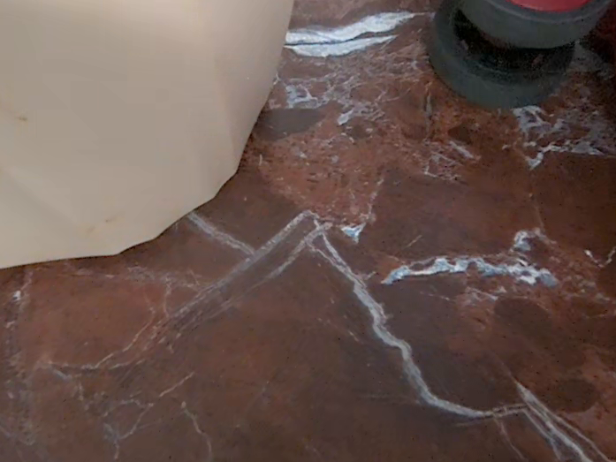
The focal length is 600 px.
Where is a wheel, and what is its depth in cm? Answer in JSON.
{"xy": [501, 79], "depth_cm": 22.3}
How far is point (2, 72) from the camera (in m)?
0.109
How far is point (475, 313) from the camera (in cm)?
18.3
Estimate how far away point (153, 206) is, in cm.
17.7
